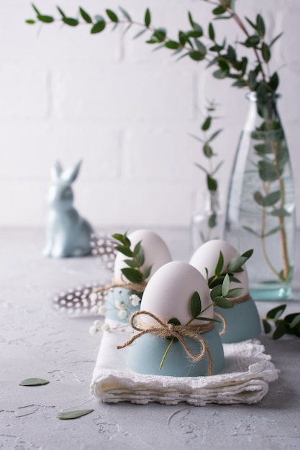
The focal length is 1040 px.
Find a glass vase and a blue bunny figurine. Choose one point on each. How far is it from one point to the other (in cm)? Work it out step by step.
Glass vase: at (263, 201), depth ≈ 90.4 cm
Blue bunny figurine: at (65, 217), depth ≈ 111.9 cm
Gap in the image plane ≈ 18.9 cm
Depth gap = 111.9 - 90.4 = 21.5 cm
Distance = sqrt(gap in the image plane^2 + depth gap^2) = sqrt(18.9^2 + 21.5^2) = 28.6 cm
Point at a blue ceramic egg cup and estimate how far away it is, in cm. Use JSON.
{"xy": [175, 356], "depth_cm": 70.1}
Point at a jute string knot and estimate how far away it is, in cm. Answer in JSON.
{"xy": [173, 333], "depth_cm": 69.6}
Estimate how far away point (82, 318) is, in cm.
87.7
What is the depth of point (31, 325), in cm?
85.3
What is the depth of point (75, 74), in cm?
129.1
